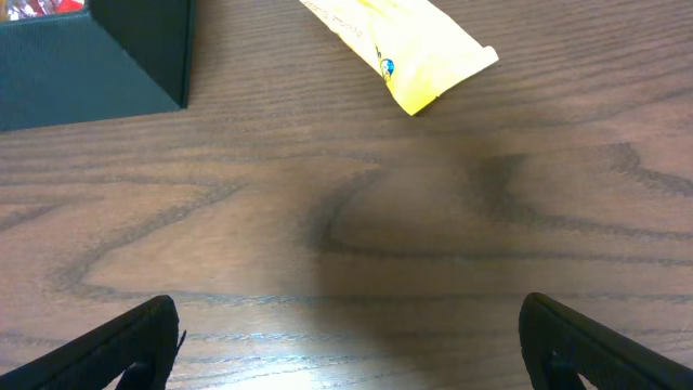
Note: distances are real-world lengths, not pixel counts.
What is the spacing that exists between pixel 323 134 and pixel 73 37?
0.412 feet

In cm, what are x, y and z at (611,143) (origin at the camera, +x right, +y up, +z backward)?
(14.7, 2.7, -19.1)

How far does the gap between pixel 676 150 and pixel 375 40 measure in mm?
173

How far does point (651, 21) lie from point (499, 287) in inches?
7.51

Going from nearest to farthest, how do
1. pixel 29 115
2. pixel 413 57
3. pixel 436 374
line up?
pixel 436 374 → pixel 413 57 → pixel 29 115

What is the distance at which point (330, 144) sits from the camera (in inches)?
8.05

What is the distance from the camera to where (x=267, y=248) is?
18.9 centimetres

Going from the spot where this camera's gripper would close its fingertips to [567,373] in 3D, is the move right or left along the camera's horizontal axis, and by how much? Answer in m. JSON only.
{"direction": "right", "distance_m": 0.048}

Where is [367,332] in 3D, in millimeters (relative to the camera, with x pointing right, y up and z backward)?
(12, -68, -173)

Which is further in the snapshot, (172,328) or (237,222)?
(237,222)

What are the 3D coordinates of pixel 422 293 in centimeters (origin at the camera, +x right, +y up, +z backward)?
(4.0, -5.0, -17.6)

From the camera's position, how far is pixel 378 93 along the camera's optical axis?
8.35 inches

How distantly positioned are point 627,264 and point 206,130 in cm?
24.0

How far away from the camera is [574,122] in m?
0.196

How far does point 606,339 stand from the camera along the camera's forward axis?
0.066 metres

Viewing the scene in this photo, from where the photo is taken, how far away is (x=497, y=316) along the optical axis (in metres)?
0.170

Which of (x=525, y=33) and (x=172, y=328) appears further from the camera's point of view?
(x=525, y=33)

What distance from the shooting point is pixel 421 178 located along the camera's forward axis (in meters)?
0.194

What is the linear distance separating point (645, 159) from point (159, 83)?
269 millimetres

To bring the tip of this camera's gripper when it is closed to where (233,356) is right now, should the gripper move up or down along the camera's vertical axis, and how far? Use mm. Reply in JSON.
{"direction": "down", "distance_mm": 47}

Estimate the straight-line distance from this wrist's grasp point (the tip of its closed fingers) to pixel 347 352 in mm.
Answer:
87

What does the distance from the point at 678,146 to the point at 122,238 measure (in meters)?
0.309

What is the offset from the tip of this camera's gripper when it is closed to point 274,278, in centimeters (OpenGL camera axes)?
(-3.6, -1.0, -8.9)

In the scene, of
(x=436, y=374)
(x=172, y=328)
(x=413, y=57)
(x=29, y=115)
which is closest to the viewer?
(x=172, y=328)

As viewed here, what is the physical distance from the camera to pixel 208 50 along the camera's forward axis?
0.233 m

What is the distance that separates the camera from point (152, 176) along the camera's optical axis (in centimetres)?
20.8

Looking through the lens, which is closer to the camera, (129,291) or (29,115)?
(129,291)
